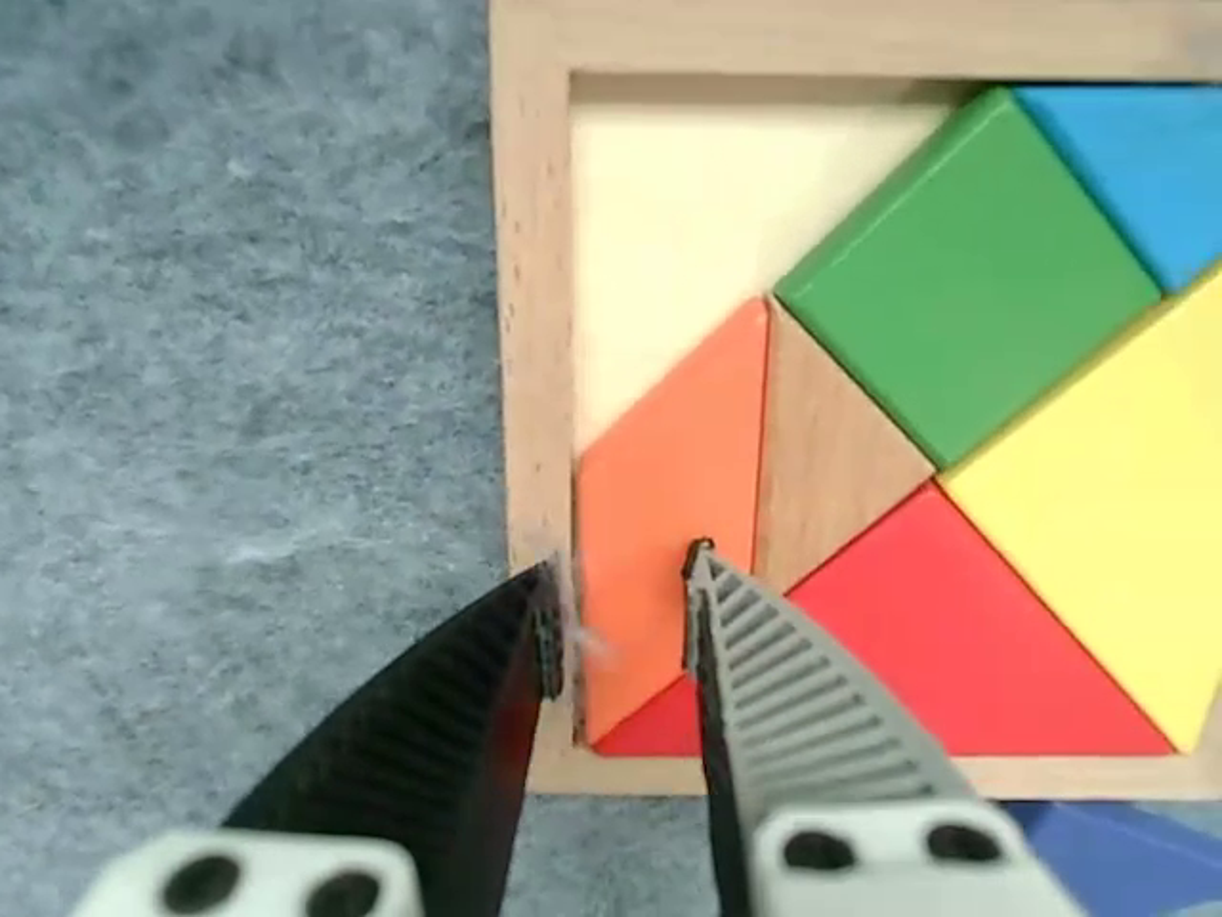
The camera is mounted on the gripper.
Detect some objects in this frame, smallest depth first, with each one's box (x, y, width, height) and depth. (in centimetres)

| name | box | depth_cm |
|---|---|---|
| blue triangle block | [1016, 84, 206, 208] | 10.5 |
| green square block | [773, 88, 388, 380] | 11.1 |
| wooden puzzle tray | [491, 0, 731, 799] | 11.3 |
| wooden triangle block | [754, 302, 180, 290] | 12.1 |
| yellow block | [943, 273, 279, 478] | 12.3 |
| orange parallelogram block | [575, 298, 193, 445] | 12.3 |
| red triangle block | [789, 483, 383, 272] | 12.9 |
| red triangle block | [594, 674, 107, 83] | 14.0 |
| blue triangle block | [1002, 802, 220, 115] | 14.9 |

